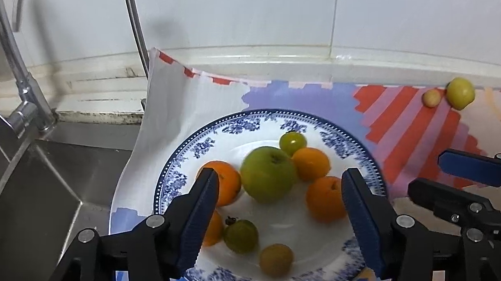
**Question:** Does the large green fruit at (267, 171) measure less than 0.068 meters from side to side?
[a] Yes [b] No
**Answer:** a

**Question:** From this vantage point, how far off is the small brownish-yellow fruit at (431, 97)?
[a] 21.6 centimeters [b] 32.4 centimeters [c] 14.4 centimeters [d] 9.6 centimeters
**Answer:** b

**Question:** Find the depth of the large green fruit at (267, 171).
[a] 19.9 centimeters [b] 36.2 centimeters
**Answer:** a

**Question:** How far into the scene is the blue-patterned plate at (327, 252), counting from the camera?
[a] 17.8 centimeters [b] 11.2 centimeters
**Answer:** a

